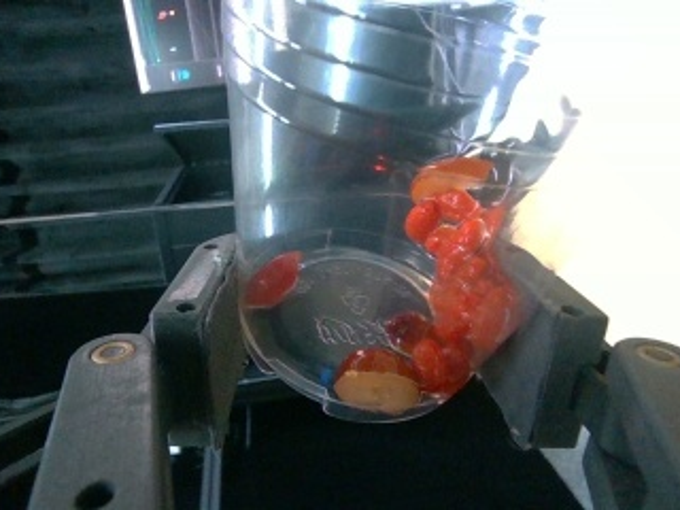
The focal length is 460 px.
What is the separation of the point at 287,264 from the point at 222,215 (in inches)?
48.92

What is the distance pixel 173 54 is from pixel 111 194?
2.201 ft

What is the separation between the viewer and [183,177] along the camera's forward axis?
1.678 meters

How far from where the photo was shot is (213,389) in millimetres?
79

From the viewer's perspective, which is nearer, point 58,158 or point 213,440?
point 213,440

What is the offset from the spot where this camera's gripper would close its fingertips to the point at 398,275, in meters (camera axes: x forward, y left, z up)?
(-0.036, -0.006, 0.004)

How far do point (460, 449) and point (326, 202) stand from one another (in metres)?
1.327

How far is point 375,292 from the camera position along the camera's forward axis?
3.15 inches

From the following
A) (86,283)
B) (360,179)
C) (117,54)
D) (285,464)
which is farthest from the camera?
(86,283)

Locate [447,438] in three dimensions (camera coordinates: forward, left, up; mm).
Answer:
(1274, -292, -503)

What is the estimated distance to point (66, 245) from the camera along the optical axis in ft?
6.152

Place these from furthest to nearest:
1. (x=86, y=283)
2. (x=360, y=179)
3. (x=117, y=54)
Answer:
(x=86, y=283) > (x=117, y=54) > (x=360, y=179)

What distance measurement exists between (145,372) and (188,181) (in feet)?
5.741

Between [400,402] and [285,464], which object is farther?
[285,464]

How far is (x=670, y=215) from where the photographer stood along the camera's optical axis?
289 millimetres

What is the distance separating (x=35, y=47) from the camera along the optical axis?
1.576m

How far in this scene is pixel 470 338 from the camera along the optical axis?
0.081 m

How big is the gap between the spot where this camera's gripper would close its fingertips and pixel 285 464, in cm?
118.5

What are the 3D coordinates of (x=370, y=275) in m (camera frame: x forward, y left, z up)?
(0.079, -0.005, -0.003)

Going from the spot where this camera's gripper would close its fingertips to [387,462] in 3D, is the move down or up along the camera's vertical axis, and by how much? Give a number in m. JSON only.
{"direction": "down", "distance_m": 0.529}

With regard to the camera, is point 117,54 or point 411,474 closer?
point 411,474

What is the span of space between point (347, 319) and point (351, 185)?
0.024 meters

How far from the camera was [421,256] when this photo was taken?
0.076m

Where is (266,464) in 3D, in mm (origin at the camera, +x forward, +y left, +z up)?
(1161, 187, -533)

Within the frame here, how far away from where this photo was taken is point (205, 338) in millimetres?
75

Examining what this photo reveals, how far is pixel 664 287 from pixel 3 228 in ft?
7.257

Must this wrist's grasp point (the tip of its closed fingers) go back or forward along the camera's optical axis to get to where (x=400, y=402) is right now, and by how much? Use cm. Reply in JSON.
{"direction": "back", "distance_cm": 2.8}
